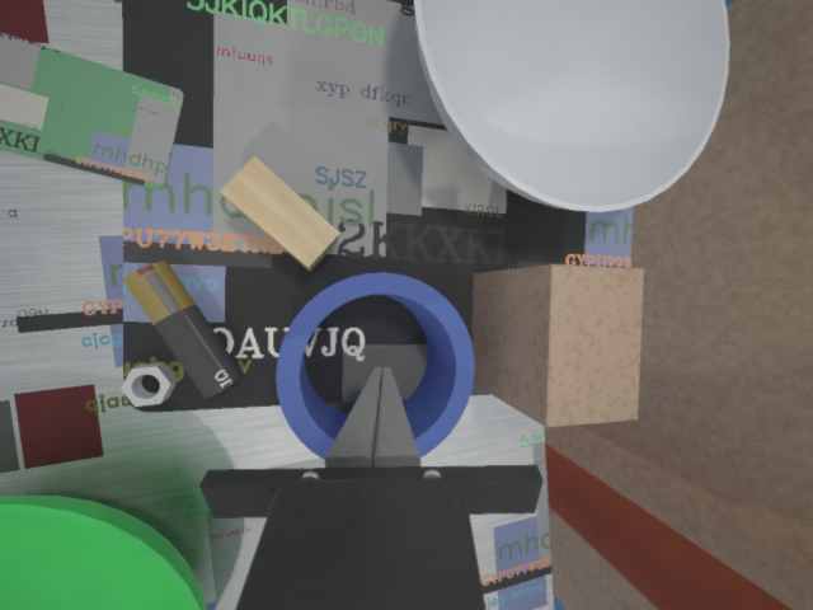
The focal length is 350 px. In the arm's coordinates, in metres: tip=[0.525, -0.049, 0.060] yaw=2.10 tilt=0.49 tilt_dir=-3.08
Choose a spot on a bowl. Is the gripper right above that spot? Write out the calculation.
Bowl: pixel (577, 92)
Where the gripper would land: (365, 350)
Offset right in the image: about 0.146 m
Offset up in the image: about 0.171 m
Image right, in the arm's axes = (cos(yaw), sin(yaw)) = (cos(2.10), sin(2.10)) = (-0.505, 0.863)
Image up, in the arm's axes = (-sin(yaw), cos(yaw)) = (-0.863, -0.505)
Move = offset right * image right + offset up * image up = 0.146 * (-0.505, 0.863) + 0.171 * (-0.863, -0.505) = (-0.221, 0.040) m
New position = tip + move = (0.525, -0.049) + (-0.221, 0.040) = (0.304, -0.009) m
Length of the move = sqrt((-0.221)^2 + 0.040^2) = 0.225 m
Lined up (within 0.02 m)? 0.225 >= 0.02, so no
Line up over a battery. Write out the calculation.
Battery: pixel (183, 327)
Where the gripper would land: (365, 350)
Offset right in the image: about -0.092 m
Offset up in the image: about 0.019 m
Image right, in the arm's axes = (cos(yaw), sin(yaw)) = (cos(2.10), sin(2.10)) = (-0.505, 0.863)
Image up, in the arm's axes = (-sin(yaw), cos(yaw)) = (-0.863, -0.505)
Move = offset right * image right + offset up * image up = -0.092 * (-0.505, 0.863) + 0.019 * (-0.863, -0.505) = (0.030, -0.089) m
New position = tip + move = (0.525, -0.049) + (0.030, -0.089) = (0.555, -0.138) m
Length of the move = sqrt(0.030^2 + (-0.089)^2) = 0.094 m
Lined up before the move (within 0.02 m)? 0.094 >= 0.02, so no
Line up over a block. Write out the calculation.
Block: pixel (281, 214)
Where the gripper would land: (365, 350)
Offset right in the image: about -0.044 m
Offset up in the image: about 0.073 m
Image right, in the arm's axes = (cos(yaw), sin(yaw)) = (cos(2.10), sin(2.10)) = (-0.505, 0.863)
Image up, in the arm's axes = (-sin(yaw), cos(yaw)) = (-0.863, -0.505)
Move = offset right * image right + offset up * image up = -0.044 * (-0.505, 0.863) + 0.073 * (-0.863, -0.505) = (-0.041, -0.075) m
New position = tip + move = (0.525, -0.049) + (-0.041, -0.075) = (0.484, -0.124) m
Length of the move = sqrt((-0.041)^2 + (-0.075)^2) = 0.085 m
Lined up before the move (within 0.02 m)? 0.085 >= 0.02, so no
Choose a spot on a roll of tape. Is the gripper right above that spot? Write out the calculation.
Roll of tape: pixel (436, 383)
Where the gripper would land: (365, 350)
Offset right in the image: about 0.037 m
Offset up in the image: about -0.017 m
Image right, in the arm's axes = (cos(yaw), sin(yaw)) = (cos(2.10), sin(2.10)) = (-0.505, 0.863)
Image up, in the arm's axes = (-sin(yaw), cos(yaw)) = (-0.863, -0.505)
Move = offset right * image right + offset up * image up = 0.037 * (-0.505, 0.863) + (-0.017) * (-0.863, -0.505) = (-0.004, 0.041) m
New position = tip + move = (0.525, -0.049) + (-0.004, 0.041) = (0.521, -0.008) m
Length of the move = sqrt((-0.004)^2 + 0.041^2) = 0.041 m
Lined up (within 0.02 m)? 0.041 >= 0.02, so no
